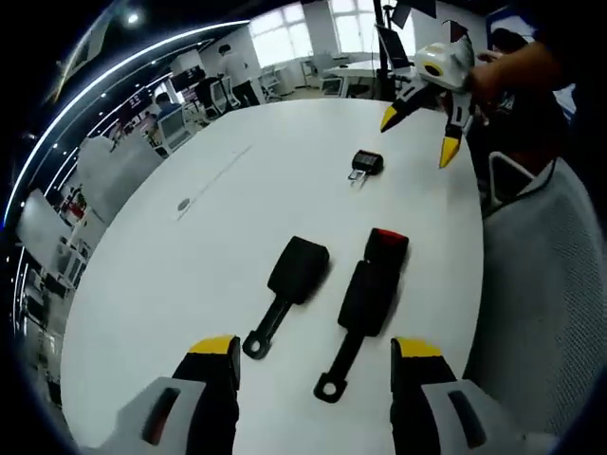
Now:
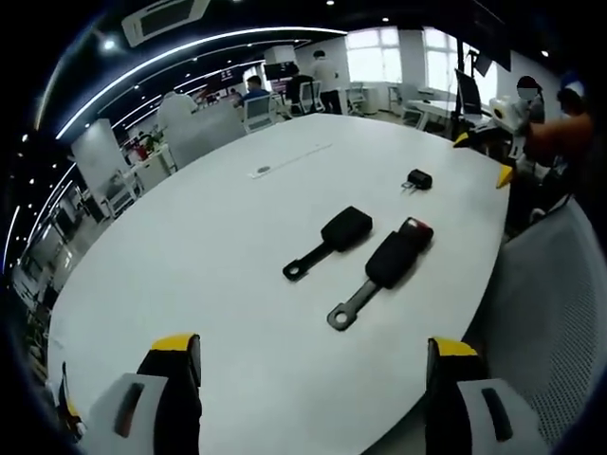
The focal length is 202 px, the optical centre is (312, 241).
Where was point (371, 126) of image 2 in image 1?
[291, 110]
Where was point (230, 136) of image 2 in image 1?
[148, 167]
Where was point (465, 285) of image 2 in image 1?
[459, 292]
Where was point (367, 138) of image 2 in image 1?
[291, 126]
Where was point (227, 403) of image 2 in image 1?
out of view
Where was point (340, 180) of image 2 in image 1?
[271, 194]
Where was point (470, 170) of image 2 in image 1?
[419, 132]
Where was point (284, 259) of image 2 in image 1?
[238, 330]
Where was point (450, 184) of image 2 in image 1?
[403, 156]
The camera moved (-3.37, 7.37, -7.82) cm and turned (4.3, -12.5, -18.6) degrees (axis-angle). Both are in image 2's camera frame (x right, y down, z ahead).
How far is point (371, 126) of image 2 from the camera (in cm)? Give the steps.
In image 1: (291, 110)
Lens distortion: too large to triangulate
Depth by eye ≈ 74.5 cm
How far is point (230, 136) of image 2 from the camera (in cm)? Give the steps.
In image 1: (148, 167)
Lens distortion: too large to triangulate
Depth by eye ≈ 98.4 cm
